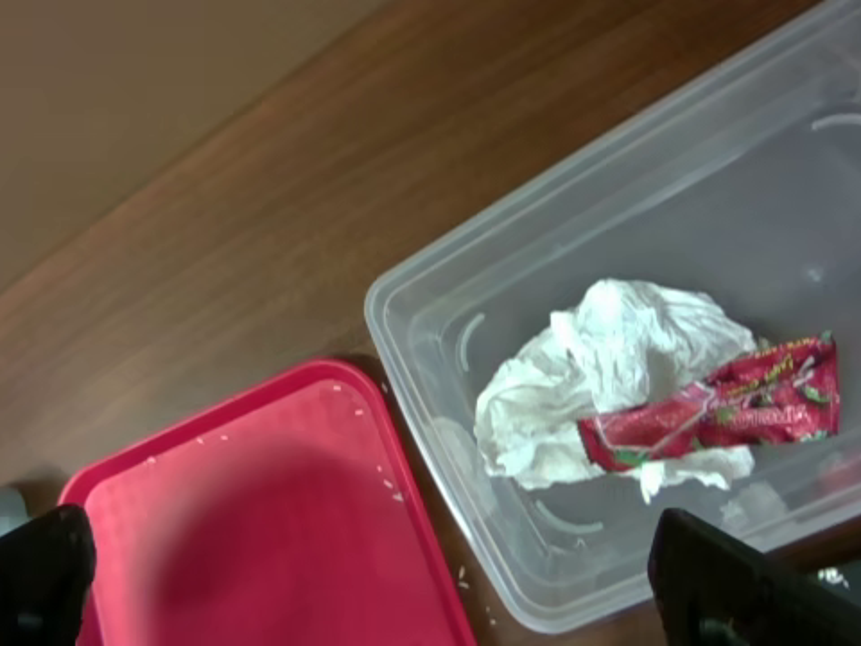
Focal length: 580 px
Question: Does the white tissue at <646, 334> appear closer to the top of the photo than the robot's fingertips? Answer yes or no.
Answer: Yes

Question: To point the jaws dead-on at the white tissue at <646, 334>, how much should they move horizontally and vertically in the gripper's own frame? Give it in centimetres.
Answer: Right by 15.0 cm / down by 6.8 cm

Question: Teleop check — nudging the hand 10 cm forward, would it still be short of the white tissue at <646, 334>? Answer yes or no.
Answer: Yes

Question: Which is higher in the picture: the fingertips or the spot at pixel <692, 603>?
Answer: The fingertips

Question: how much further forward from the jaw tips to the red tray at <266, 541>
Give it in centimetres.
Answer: 23.8 cm

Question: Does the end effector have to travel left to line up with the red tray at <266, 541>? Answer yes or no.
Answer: Yes

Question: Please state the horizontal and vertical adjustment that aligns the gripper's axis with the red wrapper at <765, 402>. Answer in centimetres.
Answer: Right by 19.8 cm / down by 8.8 cm

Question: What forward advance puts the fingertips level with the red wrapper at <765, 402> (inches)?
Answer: 7.0 in

